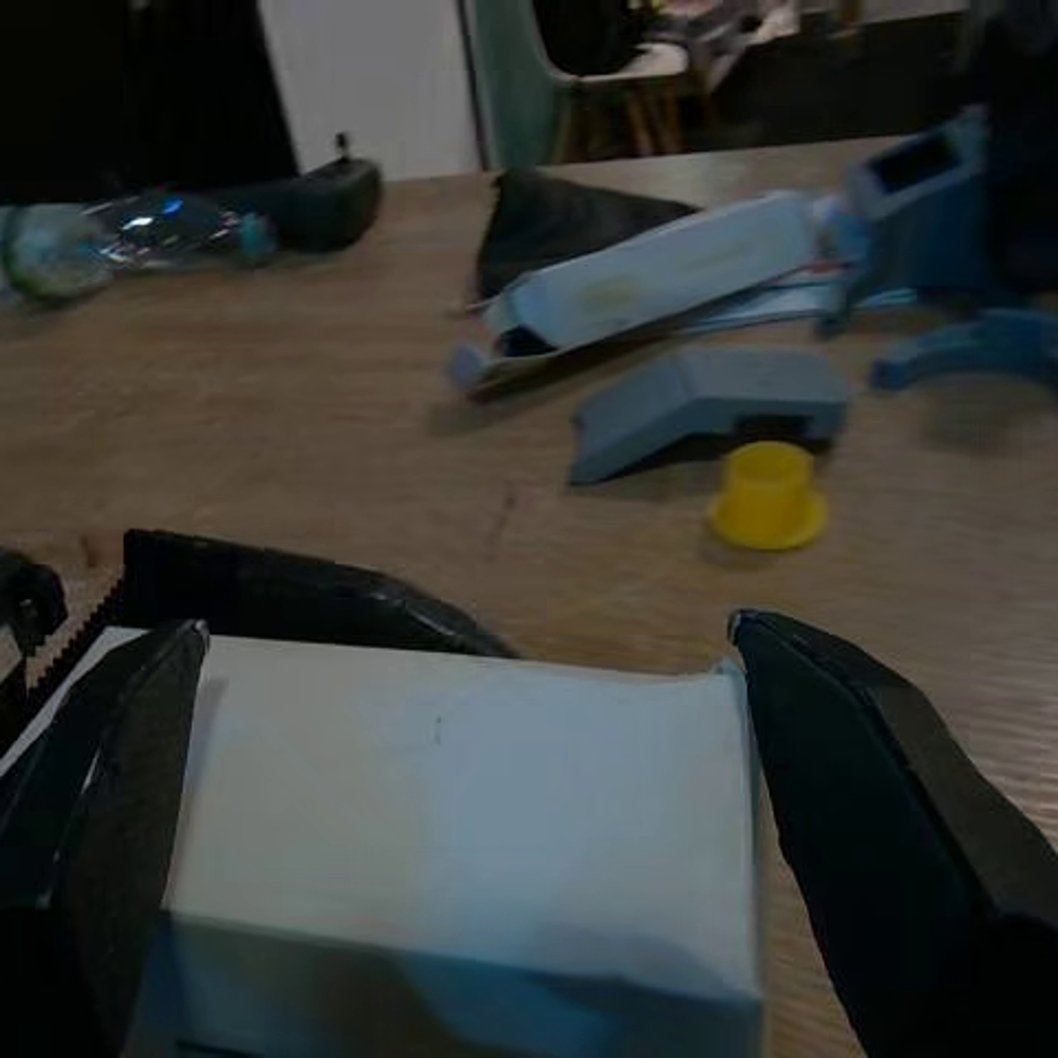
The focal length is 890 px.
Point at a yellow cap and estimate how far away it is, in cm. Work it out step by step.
Position in the image: (770, 508)
Edge pixels: (721, 495), (818, 495)
Size in the image = 818 − 721 = 97 px
Physical size ≈ 2.4 cm
Depth = focal length × physical size / size in the image = 890 × 2.4 / 97 = 22.0 cm
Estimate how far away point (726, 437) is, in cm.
26.7
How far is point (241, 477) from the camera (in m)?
0.325
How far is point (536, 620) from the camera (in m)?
0.224
